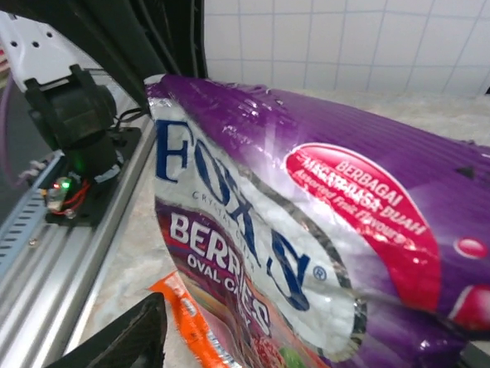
Input: How far off are the gripper fingertips from the purple packet at pixel (331,240)? Give it in centimetres. No need to be exact.
Output: Roughly 5 centimetres.
